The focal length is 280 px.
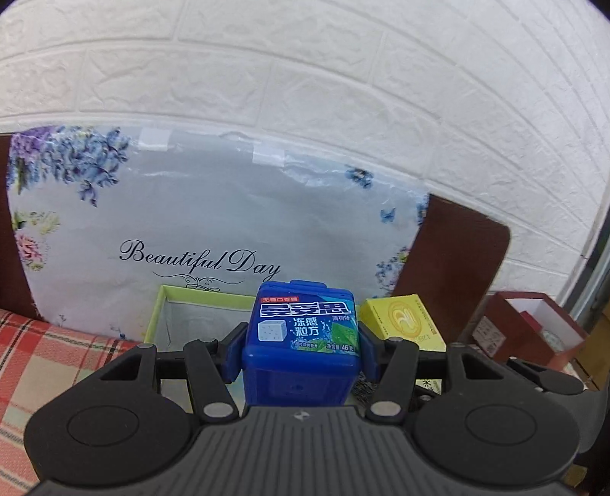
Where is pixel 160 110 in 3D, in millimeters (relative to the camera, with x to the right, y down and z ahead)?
(-133, -140, 218)

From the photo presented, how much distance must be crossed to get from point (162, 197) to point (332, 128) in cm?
17.8

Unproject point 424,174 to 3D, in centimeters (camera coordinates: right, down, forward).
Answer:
(14.9, -10.1, 30.9)

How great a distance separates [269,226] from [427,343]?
182 mm

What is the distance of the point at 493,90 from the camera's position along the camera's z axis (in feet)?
0.861

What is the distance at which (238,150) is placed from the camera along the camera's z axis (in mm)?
237

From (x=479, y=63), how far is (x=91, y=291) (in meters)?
0.552

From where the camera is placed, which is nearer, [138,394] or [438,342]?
[138,394]

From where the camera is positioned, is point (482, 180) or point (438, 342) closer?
point (438, 342)

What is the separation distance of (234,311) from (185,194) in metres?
0.140

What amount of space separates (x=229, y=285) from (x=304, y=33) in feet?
0.892

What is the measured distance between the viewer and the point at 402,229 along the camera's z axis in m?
0.312

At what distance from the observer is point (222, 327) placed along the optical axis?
320 millimetres

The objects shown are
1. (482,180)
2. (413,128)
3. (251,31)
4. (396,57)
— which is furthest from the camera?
(482,180)

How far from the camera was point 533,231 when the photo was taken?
0.410 meters

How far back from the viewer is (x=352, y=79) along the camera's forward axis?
240mm

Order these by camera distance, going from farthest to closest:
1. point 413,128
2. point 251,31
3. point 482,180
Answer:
point 482,180 > point 413,128 > point 251,31

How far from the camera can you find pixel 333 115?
0.257 m

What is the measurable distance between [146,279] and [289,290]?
0.666ft

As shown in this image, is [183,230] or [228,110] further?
[183,230]

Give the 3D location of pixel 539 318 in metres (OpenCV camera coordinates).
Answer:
(0.624, 0.158, 0.535)

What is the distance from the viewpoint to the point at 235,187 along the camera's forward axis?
0.822 ft

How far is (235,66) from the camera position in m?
0.214
